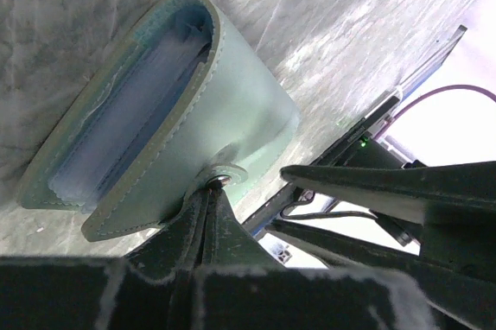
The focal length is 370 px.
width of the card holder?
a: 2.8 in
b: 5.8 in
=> a: 2.8 in
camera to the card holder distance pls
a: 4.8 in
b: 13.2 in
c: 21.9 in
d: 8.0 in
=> a: 4.8 in
